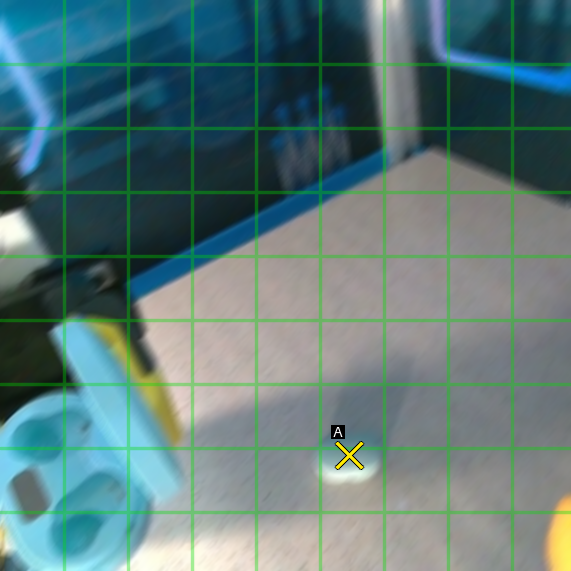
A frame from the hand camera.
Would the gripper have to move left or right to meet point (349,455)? right
